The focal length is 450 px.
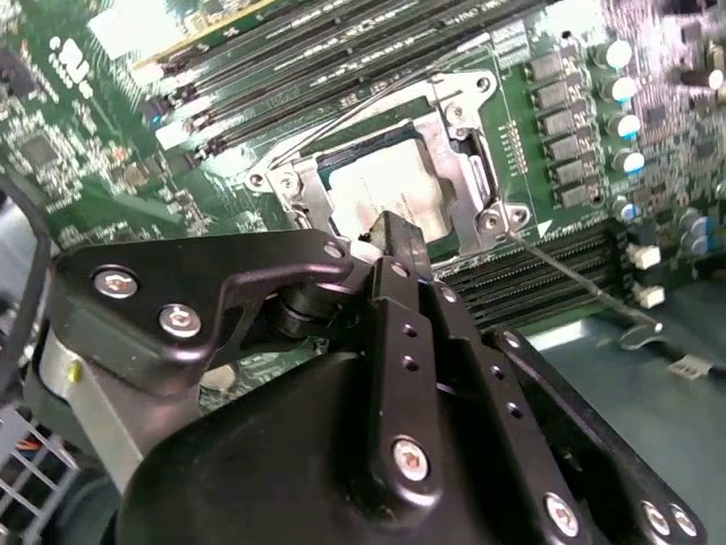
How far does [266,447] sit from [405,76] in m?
0.141

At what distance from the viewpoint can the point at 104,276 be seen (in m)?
0.074

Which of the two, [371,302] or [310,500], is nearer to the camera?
[310,500]

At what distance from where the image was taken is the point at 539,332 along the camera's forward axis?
0.218 metres

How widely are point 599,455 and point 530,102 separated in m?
0.128

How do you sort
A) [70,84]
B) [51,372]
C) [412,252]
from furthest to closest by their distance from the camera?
[70,84] → [412,252] → [51,372]

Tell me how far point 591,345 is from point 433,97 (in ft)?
0.442

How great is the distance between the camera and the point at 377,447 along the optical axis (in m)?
0.063

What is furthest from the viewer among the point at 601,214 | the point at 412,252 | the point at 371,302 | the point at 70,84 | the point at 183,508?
the point at 601,214

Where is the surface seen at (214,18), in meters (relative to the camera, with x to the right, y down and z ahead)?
(-0.051, -0.088, 0.156)

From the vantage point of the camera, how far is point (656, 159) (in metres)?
0.180

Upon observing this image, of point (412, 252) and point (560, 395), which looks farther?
point (412, 252)

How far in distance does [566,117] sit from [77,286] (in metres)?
0.164

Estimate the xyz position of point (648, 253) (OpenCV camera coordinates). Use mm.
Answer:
(115, -6, 179)

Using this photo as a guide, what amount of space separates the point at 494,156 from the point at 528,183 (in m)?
0.019

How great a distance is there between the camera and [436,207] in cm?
18.1

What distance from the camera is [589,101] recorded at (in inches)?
6.65

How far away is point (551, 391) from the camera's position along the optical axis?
108mm

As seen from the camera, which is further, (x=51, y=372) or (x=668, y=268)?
(x=668, y=268)

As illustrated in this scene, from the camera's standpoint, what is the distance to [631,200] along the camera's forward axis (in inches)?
7.33

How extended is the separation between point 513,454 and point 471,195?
11.2cm

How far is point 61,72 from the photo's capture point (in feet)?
0.538

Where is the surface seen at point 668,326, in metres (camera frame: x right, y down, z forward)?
(0.133, 0.025, 0.193)
